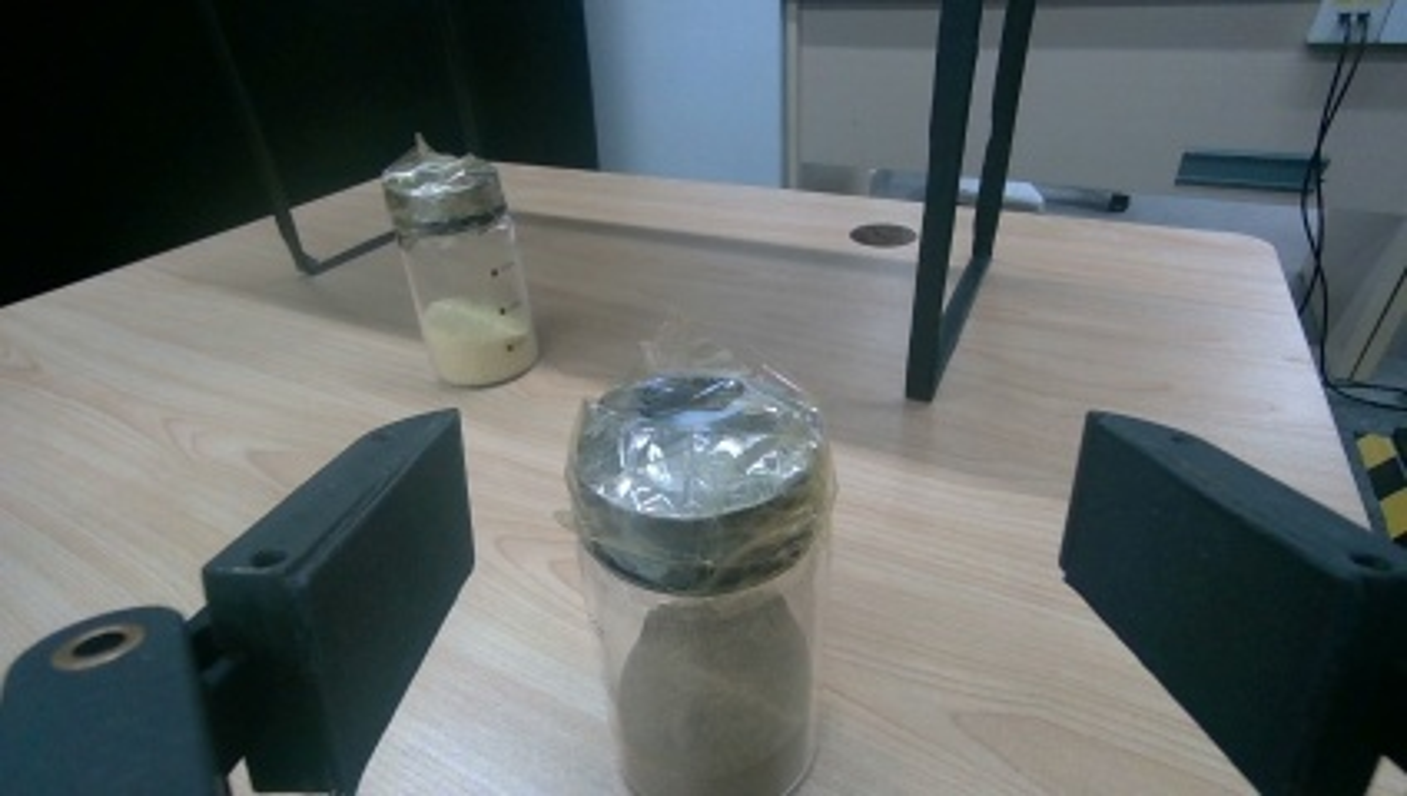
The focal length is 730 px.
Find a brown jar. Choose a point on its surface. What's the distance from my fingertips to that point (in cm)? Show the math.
Where the fingertips would meet: at (760, 441), depth ≈ 11.2 cm
Brown jar: at (708, 582), depth ≈ 16.3 cm
Forward = object depth - fingertip depth = 16.3 - 11.2 = 5.1 cm
Right of the fingertips ≈ -0.8 cm
Down from the fingertips ≈ 3.5 cm
Total distance = √(forward² + right² + down²) = √(5.1² + (-0.8)² + 3.5²) = 6.2 cm
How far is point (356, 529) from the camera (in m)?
0.068
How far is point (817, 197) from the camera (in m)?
0.765
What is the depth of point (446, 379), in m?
0.473
